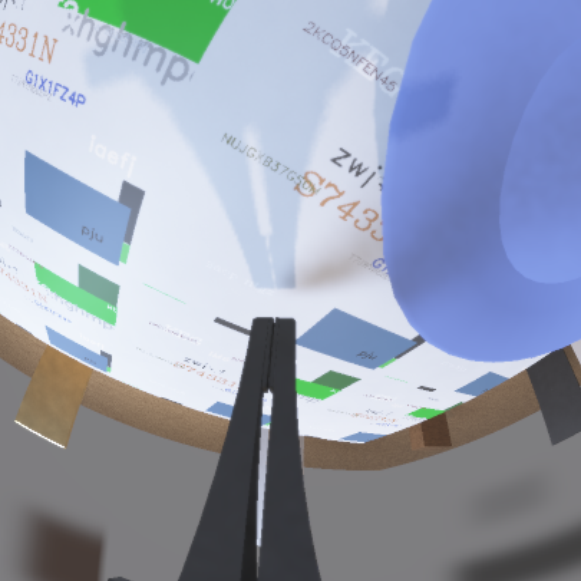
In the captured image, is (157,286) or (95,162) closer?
(95,162)

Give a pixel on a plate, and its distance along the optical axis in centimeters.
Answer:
(544, 129), 6.4 centimeters

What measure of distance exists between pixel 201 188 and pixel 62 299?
0.142m

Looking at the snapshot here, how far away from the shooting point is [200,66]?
0.067 meters

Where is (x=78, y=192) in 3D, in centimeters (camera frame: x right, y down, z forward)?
(-9.2, -3.8, 10.1)

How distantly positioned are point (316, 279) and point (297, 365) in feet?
0.260

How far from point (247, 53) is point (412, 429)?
7.753ft

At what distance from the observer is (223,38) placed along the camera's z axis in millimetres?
60

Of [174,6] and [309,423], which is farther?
[309,423]

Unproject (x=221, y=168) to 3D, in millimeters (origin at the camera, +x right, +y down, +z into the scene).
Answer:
(-24, -40, 93)

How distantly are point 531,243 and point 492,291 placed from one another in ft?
0.098

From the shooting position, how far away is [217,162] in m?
0.091

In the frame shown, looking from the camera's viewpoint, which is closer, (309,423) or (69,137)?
(69,137)

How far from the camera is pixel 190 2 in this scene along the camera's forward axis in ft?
0.169

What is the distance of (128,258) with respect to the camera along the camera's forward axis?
127mm

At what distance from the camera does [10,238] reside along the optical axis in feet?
0.403

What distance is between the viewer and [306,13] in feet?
0.179

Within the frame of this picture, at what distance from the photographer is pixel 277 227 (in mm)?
110
